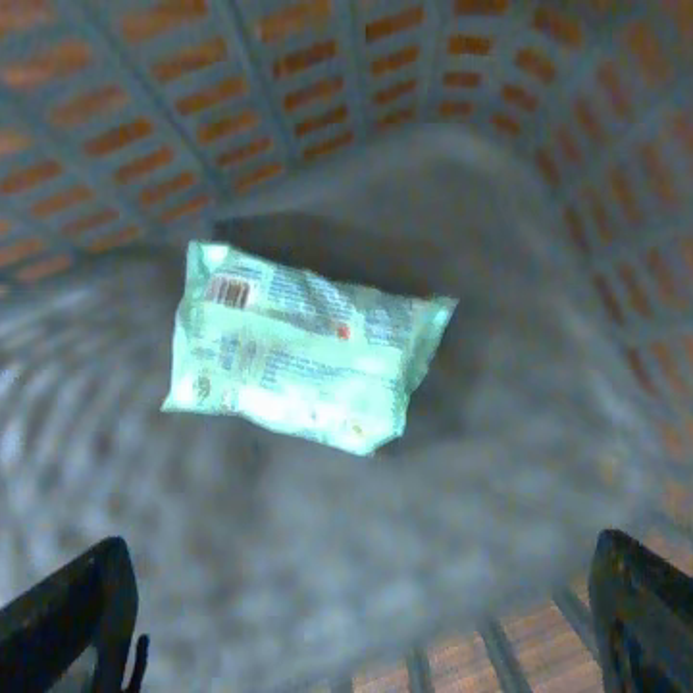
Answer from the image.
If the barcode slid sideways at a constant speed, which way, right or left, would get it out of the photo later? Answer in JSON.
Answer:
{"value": "right"}
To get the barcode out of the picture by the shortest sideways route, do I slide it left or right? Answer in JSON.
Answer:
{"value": "left"}
